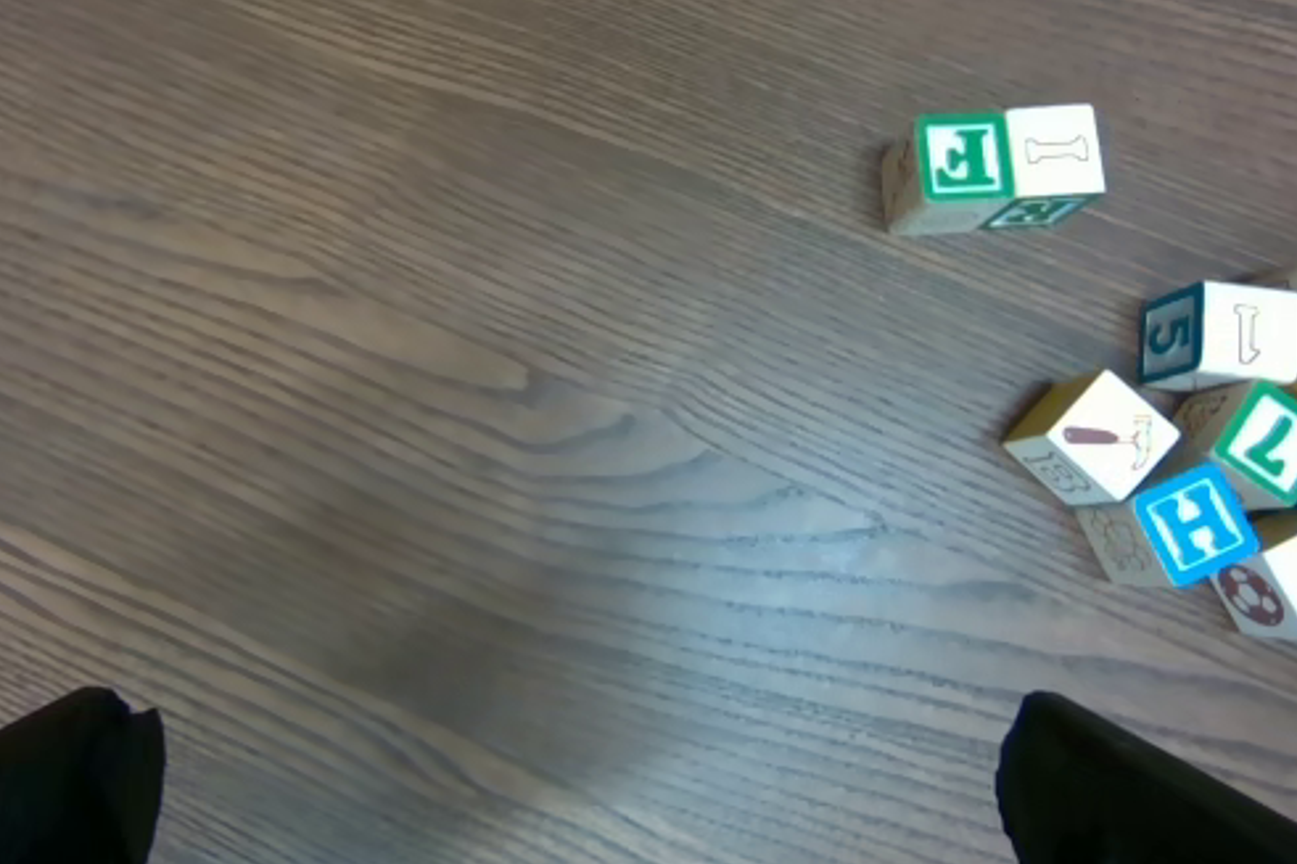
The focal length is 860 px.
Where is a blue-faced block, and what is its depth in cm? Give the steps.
Location: (1192, 516)
Edges: (1172, 479), (1217, 569)
Span in pixels = √((1217 - 1172)² + (569 - 479)²) = 101 px
Actual span ≈ 3.0 cm
Depth = focal length · actual span / span in pixels = 860 · 3.0 / 101 = 25.5 cm
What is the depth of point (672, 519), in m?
0.294
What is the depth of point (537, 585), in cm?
29.1
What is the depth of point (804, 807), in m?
0.281
